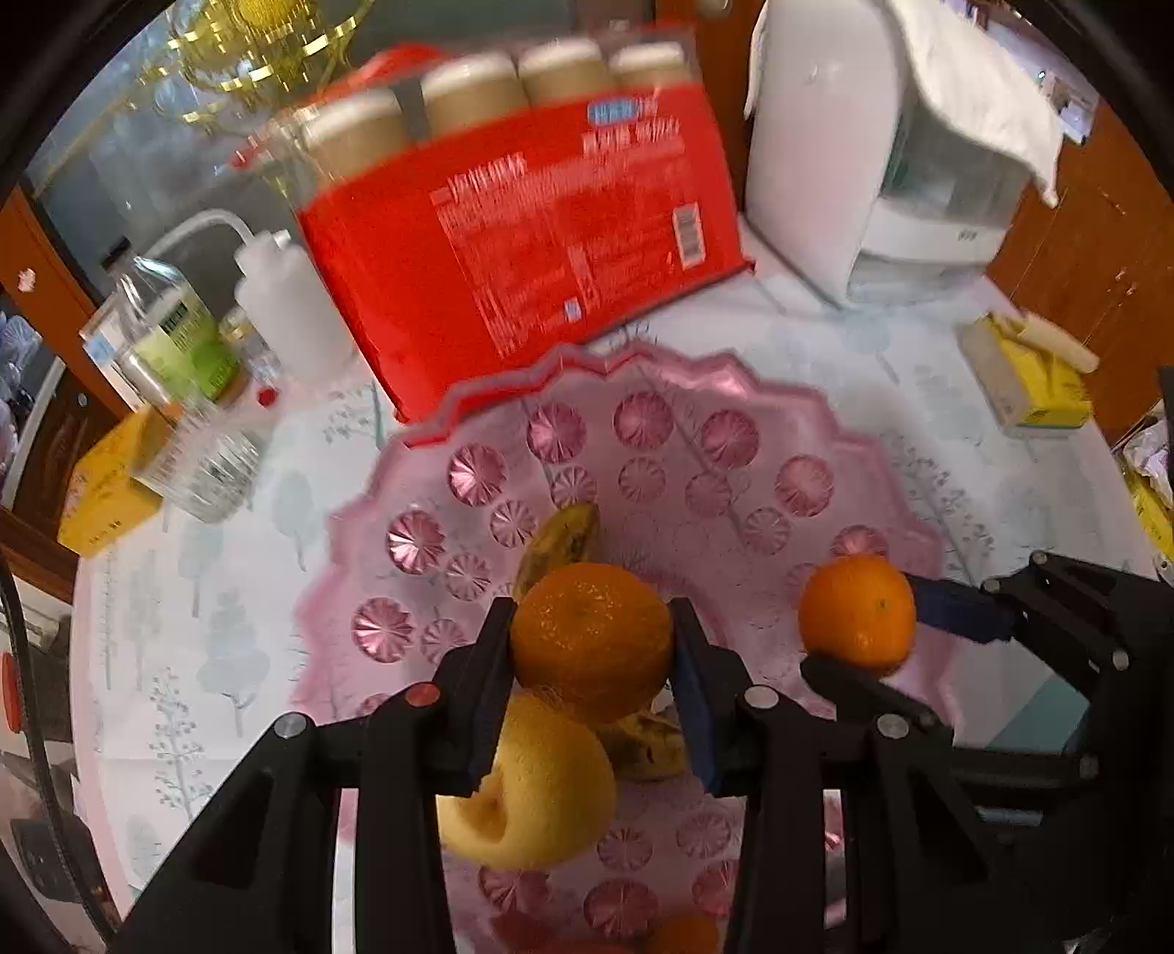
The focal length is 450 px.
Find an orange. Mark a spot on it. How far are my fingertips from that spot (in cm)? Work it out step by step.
Where the fingertips would meet: at (583, 615), depth ≈ 13.1 cm
Orange: at (591, 639), depth ≈ 9.5 cm
Forward = object depth - fingertip depth = 9.5 - 13.1 = -3.6 cm
Right of the fingertips ≈ 0.2 cm
Down from the fingertips ≈ -0.4 cm
Distance = √(forward² + right² + down²) = √((-3.6)² + 0.2² + (-0.4)²) = 3.6 cm
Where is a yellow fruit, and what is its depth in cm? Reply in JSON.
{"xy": [536, 793], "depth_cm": 11.6}
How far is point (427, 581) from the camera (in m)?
0.198
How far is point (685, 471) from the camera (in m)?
0.223
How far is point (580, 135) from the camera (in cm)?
19.0
